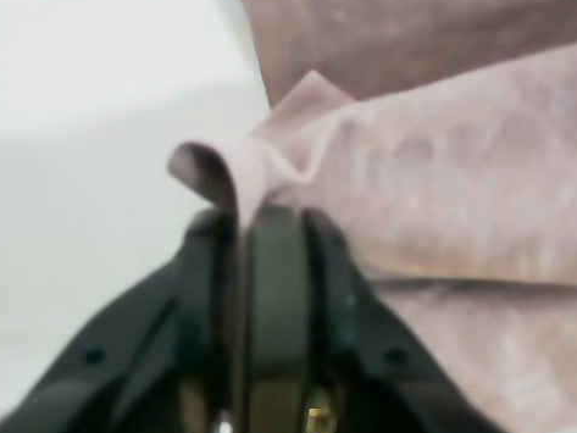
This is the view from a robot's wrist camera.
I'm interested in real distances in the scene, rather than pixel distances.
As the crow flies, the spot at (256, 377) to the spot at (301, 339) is 0.8 cm.
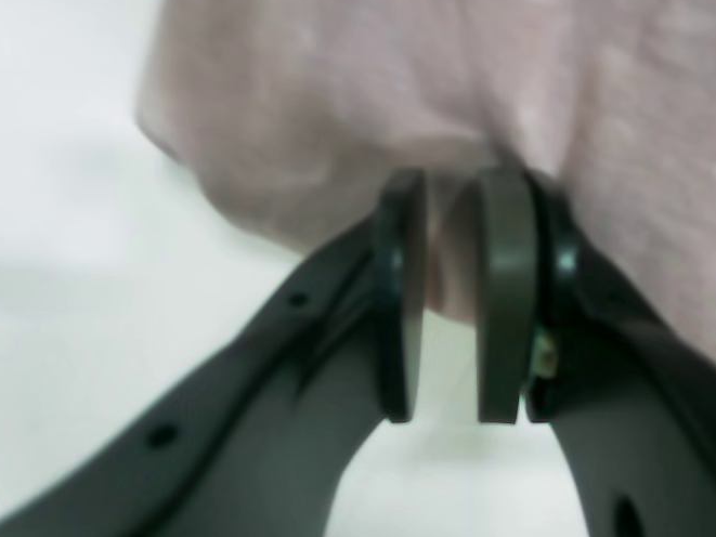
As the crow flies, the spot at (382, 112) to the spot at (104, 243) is 7.6 cm.
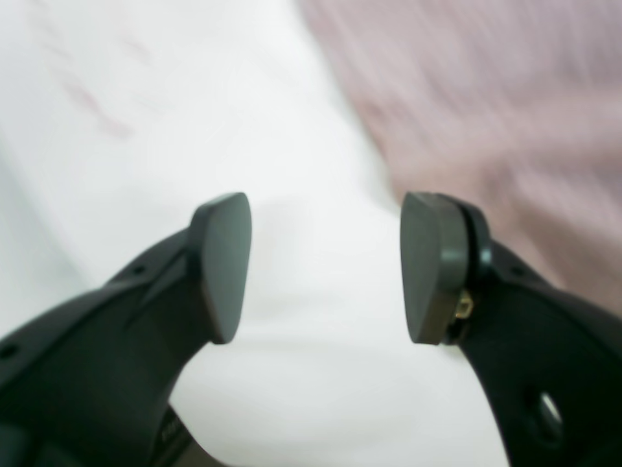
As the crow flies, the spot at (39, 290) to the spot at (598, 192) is 61.4 cm.
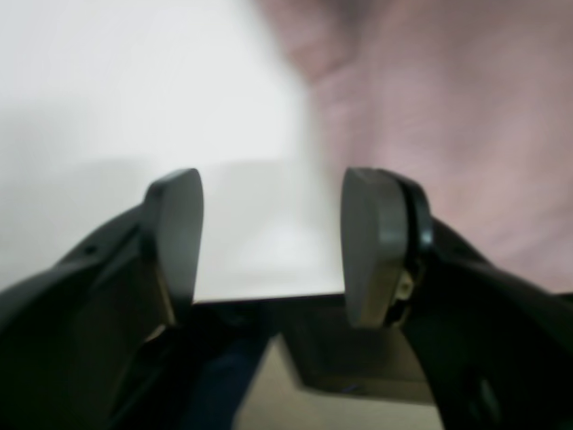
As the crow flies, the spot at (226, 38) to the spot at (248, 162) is 4.9 cm.
